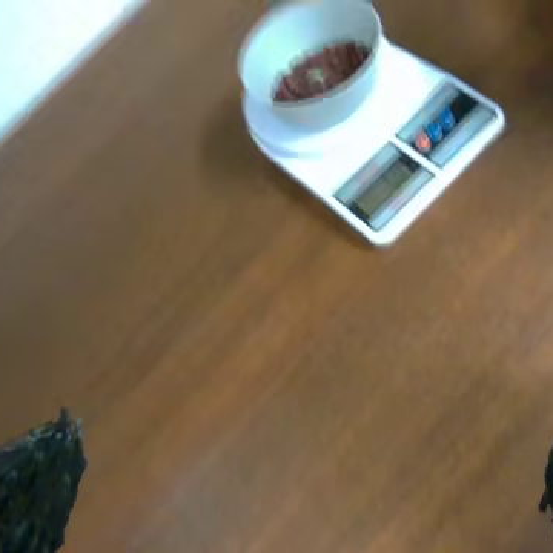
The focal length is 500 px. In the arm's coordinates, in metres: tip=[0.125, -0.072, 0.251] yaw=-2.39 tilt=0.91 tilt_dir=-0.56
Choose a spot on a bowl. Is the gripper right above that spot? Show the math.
Bowl: at (303, 25)
Going straight down, the gripper lands at: (442, 483)
Gap right in the image ≈ -0.085 m
Gap up in the image ≈ 0.376 m
Image right, in the arm's axes = (cos(yaw), sin(yaw)) = (cos(-2.39), sin(-2.39)) = (-0.731, -0.683)
Image up, in the arm's axes = (-sin(yaw), cos(yaw)) = (0.683, -0.731)
Move = gap right × image right + gap up × image up = -0.085 × (-0.731, -0.683) + 0.376 × (0.683, -0.731) = (0.319, -0.217) m
New position = tip + move = (0.125, -0.072) + (0.319, -0.217) = (0.444, -0.289) m
Length of the move = √(0.319² + (-0.217)²) = 0.386 m
Lined up (within 0.02 m)? 0.386 ≥ 0.02, so no
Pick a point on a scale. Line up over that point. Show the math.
Scale: at (375, 163)
Going straight down, the gripper lands at: (442, 483)
Gap right in the image ≈ -0.032 m
Gap up in the image ≈ 0.245 m
Image right, in the arm's axes = (cos(yaw), sin(yaw)) = (cos(-2.39), sin(-2.39)) = (-0.731, -0.683)
Image up, in the arm's axes = (-sin(yaw), cos(yaw)) = (0.683, -0.731)
Move = gap right × image right + gap up × image up = -0.032 × (-0.731, -0.683) + 0.245 × (0.683, -0.731) = (0.191, -0.157) m
New position = tip + move = (0.125, -0.072) + (0.191, -0.157) = (0.316, -0.229) m
Length of the move = √(0.191² + (-0.157)²) = 0.247 m
Lined up already (within 0.02 m)? 0.247 ≥ 0.02, so no
